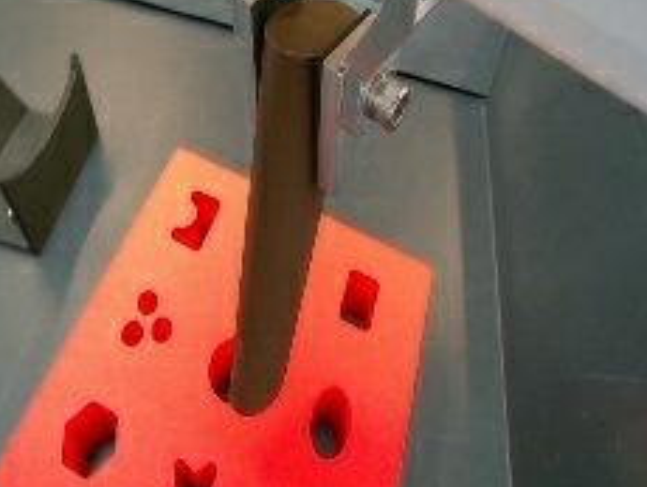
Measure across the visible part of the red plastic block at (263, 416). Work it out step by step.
Physical size: about 22.8 cm
Edges: (76, 326), (398, 481)
Apparent size = sqrt((398 - 76)^2 + (481 - 326)^2) = 357 px
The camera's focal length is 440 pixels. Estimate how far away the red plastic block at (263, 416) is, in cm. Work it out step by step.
Distance = focal length * physical size / apparent size = 440 * 22.8 / 357 = 28.1 cm
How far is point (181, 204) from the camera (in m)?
0.358
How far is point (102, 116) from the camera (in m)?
0.465
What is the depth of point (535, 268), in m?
0.369
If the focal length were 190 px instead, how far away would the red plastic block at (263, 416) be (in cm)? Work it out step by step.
Distance = focal length * physical size / apparent size = 190 * 22.8 / 357 = 12.1 cm
